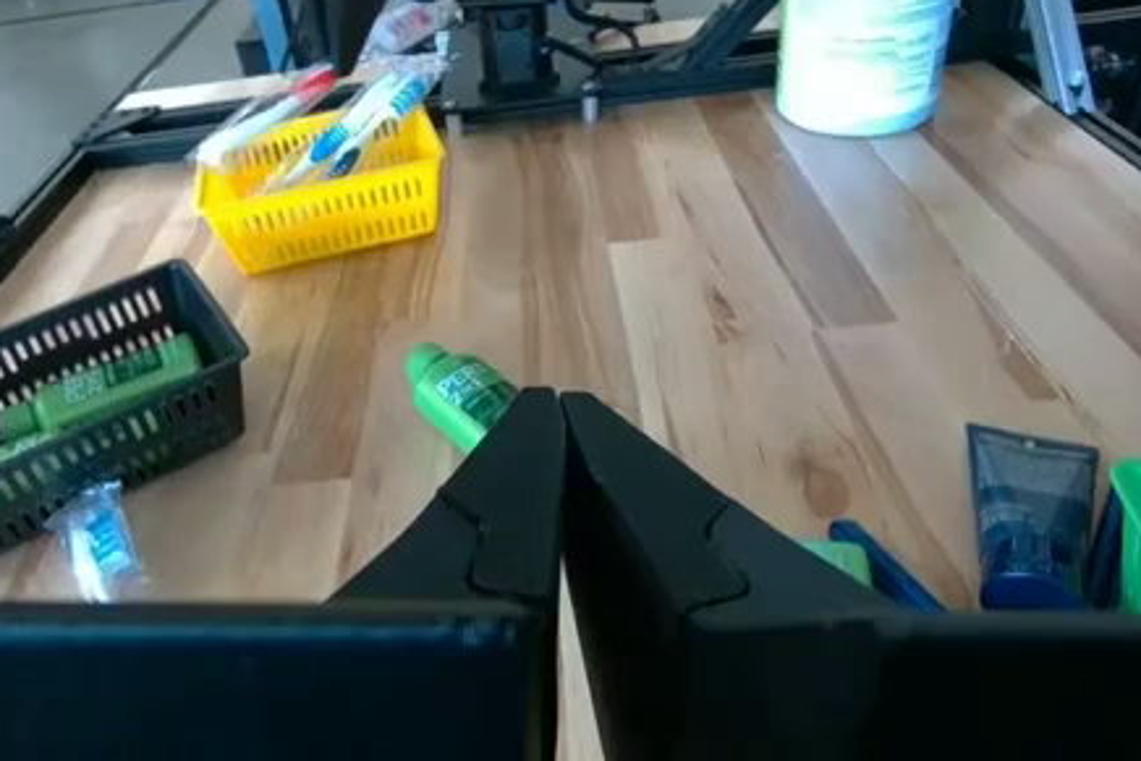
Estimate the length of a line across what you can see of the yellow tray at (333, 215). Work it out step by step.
True size: about 14.8 cm
Edge pixels: (199, 214), (441, 157)
Size in the image = sqrt((441 - 199)^2 + (214 - 157)^2) = 249 px
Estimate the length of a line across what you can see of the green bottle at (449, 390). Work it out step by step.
True size: about 3.5 cm
Edge pixels: (426, 417), (476, 360)
Size in the image = sqrt((476 - 426)^2 + (417 - 360)^2) = 76 px
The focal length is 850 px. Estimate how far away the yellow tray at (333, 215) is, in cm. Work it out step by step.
Depth = focal length * true size / size in the image = 850 * 14.8 / 249 = 50.5 cm
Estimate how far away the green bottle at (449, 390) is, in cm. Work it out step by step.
Depth = focal length * true size / size in the image = 850 * 3.5 / 76 = 39.1 cm
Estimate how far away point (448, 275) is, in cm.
51.0
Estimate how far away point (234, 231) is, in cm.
51.4
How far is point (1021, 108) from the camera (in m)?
0.581
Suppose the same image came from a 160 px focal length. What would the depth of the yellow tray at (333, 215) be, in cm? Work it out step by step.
Depth = focal length * true size / size in the image = 160 * 14.8 / 249 = 9.5 cm
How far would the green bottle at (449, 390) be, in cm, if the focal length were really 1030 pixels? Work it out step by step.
Depth = focal length * true size / size in the image = 1030 * 3.5 / 76 = 47.4 cm
